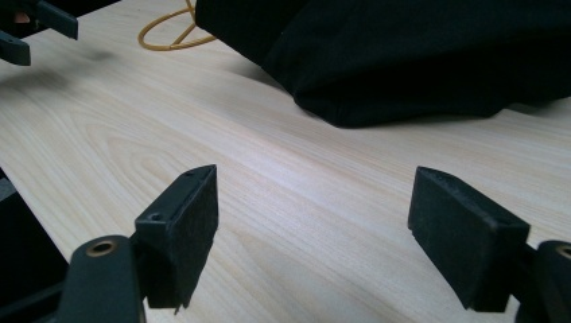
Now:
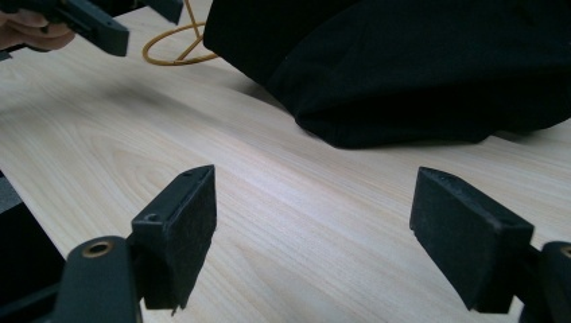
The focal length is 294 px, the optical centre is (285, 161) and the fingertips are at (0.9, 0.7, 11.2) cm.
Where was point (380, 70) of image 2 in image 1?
[382, 40]
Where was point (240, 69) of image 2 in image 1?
[236, 48]
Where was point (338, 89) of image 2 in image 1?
[338, 63]
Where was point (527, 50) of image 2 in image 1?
[547, 9]
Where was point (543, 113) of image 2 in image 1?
[561, 81]
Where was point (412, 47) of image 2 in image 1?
[417, 13]
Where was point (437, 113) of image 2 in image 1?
[445, 86]
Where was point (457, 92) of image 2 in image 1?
[467, 62]
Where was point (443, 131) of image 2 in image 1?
[452, 105]
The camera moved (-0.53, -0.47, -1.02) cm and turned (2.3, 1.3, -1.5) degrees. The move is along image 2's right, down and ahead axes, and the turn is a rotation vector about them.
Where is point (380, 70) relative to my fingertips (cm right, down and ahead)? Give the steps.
Match in image 1: (382, 40)
Lens distortion: small, but the parallax is too slight for a reliable depth
Depth by eye ≈ 18.4 cm
Right of the camera = (x − centre x) × depth ÷ focal length = (380 − 285) × 18.4 ÷ 294 = 5.9 cm
Down from the camera = (y − centre y) × depth ÷ focal length = (70 − 161) × 18.4 ÷ 294 = -5.7 cm
Offset = (right, down, depth) − fingertips = (5.9, -5.7, 18.4) − (0.9, 0.7, 11.2) = (5.0, -6.4, 7.2) cm
Between the fingers? no
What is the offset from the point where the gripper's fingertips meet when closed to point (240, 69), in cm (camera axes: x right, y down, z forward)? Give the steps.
Match in image 1: (236, 48)
Lens distortion: small
Corrected for the turn = (236, 48) rotated by (-2.3, -1.3, 1.5) degrees = (233, 60)
Shift in y = 60 − 69 = -9 px, too small to triangulate
Depth by eye ≈ 25.5 cm
Right of the camera = (x − centre x) × depth ÷ focal length = (240 − 285) × 25.5 ÷ 294 = -3.9 cm
Down from the camera = (y − centre y) × depth ÷ focal length = (69 − 161) × 25.5 ÷ 294 = -8.0 cm
Offset = (right, down, depth) − fingertips = (-3.9, -8.0, 25.5) − (0.9, 0.7, 11.2) = (-4.8, -8.7, 14.3) cm
Between the fingers? no
